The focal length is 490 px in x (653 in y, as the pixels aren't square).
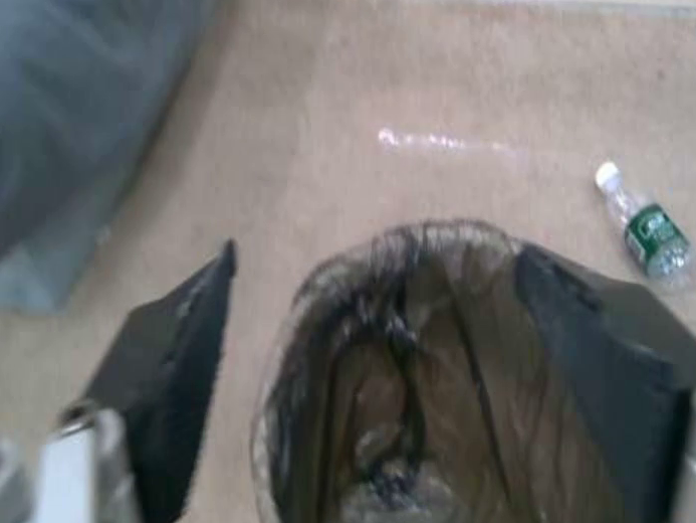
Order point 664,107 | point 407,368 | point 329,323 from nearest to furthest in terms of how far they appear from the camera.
point 329,323 → point 407,368 → point 664,107

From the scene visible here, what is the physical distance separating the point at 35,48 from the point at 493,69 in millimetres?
822

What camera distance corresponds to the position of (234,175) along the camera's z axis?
83.8 cm

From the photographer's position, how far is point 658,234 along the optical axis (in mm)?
684

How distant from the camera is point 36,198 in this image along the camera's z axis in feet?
1.78

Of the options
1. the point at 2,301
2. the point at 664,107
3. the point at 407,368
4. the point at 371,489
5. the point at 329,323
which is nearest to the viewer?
the point at 329,323

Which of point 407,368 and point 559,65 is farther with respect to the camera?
point 559,65

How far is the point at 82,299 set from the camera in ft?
2.28

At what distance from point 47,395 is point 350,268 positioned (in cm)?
47.1

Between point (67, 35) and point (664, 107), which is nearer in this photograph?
point (67, 35)

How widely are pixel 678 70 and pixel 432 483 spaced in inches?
35.30

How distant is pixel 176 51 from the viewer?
0.85 metres

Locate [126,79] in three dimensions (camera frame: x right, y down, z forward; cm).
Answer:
(-31.3, -19.1, 68.1)

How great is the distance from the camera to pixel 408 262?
38.2cm

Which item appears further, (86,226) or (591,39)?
(591,39)

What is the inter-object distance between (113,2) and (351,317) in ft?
1.66

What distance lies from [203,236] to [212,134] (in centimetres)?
20.1

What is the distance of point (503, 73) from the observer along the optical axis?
1014 mm

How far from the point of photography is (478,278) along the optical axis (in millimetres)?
384

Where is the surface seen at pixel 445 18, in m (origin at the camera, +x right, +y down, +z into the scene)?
(0.222, -0.417, 1.133)

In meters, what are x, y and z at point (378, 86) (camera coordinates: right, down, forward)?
(0.059, -0.260, 0.982)

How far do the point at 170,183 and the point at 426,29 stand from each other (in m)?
0.62

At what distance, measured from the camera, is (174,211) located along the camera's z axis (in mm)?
790
